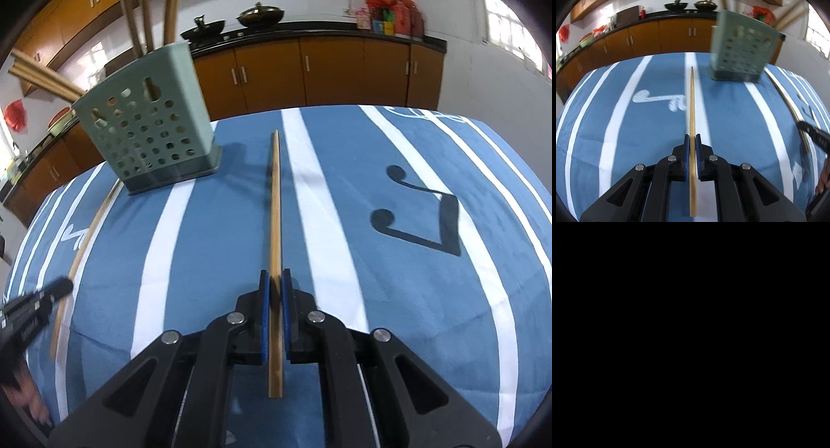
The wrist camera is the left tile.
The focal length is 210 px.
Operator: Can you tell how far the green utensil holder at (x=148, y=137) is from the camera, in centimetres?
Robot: 17.1 cm
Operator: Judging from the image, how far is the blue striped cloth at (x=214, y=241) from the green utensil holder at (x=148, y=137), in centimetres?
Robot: 12.7 cm
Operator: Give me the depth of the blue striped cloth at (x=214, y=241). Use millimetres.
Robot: 159 mm
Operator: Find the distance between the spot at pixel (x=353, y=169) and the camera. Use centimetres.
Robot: 19.3 cm
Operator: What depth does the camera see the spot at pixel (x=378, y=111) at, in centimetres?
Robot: 28.2 cm
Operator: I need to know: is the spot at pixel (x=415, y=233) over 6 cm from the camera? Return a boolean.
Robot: true
